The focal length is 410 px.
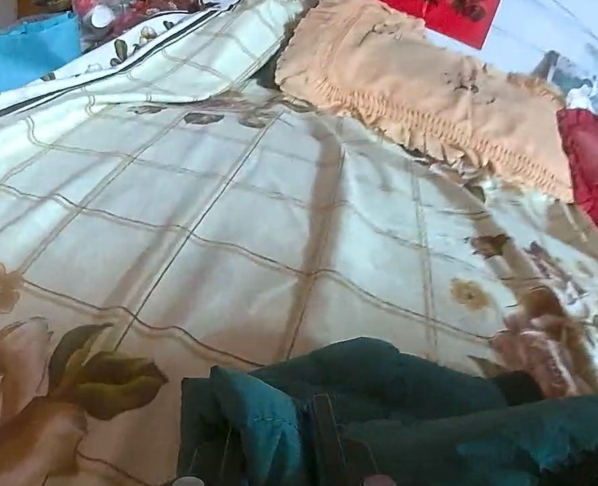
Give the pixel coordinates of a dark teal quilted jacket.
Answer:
[424, 409]

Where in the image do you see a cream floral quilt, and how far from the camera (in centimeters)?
[164,223], 32.9 centimeters

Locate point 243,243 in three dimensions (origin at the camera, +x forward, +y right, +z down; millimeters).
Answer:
(330, -45, 0)

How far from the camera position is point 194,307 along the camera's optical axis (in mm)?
267

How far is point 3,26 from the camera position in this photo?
1.041 meters

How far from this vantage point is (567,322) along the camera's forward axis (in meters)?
0.328

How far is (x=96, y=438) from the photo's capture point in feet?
0.592

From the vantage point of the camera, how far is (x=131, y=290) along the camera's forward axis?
26.5cm

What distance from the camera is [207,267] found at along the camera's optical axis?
29.9 centimetres

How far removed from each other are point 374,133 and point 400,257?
423 mm

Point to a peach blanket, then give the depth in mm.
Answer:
(424,90), 748 mm

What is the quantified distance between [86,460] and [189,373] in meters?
0.080

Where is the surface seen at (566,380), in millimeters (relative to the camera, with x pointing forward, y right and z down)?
(295, 242, 111)

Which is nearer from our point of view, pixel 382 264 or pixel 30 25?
pixel 382 264

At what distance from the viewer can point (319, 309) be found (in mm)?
284

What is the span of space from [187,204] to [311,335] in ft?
0.557

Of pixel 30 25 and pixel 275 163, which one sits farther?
pixel 30 25

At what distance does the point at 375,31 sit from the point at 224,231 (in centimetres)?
67.4

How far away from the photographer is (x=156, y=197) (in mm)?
356

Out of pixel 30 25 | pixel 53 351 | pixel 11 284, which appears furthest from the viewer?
pixel 30 25
